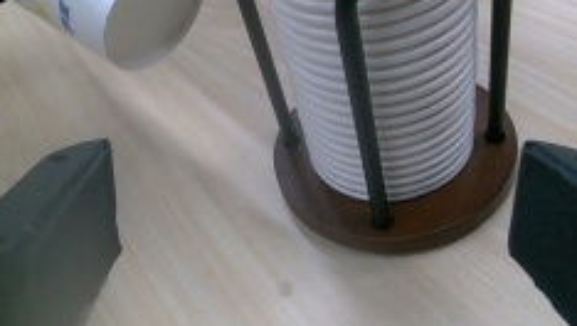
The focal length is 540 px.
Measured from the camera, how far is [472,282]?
0.674ft

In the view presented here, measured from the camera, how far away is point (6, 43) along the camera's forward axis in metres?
0.415

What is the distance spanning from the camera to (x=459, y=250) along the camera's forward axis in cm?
21.4

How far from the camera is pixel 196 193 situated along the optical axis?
264 millimetres

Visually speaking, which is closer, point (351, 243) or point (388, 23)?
point (388, 23)

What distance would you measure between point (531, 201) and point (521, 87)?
0.187 m

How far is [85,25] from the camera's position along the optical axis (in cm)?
18.6

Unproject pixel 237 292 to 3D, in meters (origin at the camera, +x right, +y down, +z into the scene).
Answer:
(-0.021, 0.054, 0.224)

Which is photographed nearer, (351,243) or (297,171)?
(351,243)

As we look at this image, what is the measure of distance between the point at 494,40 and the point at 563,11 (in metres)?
0.126

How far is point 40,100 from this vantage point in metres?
0.348

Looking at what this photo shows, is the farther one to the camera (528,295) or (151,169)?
(151,169)

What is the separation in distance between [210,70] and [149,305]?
15.4 centimetres

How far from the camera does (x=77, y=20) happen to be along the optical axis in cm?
18.7

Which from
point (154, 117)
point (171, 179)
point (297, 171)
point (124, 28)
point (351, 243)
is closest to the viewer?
point (124, 28)

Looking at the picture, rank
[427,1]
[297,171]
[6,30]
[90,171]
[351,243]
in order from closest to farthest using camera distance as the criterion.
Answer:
[90,171] → [427,1] → [351,243] → [297,171] → [6,30]

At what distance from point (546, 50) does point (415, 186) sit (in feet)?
0.396

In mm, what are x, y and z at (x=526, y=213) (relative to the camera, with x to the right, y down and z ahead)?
(42, 9, 97)

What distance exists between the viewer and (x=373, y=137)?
17.6cm

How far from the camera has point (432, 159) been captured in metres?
0.208

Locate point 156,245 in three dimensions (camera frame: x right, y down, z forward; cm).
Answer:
(-6.2, 3.8, 24.9)

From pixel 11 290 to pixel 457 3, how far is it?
154 mm

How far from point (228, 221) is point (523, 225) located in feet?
0.549
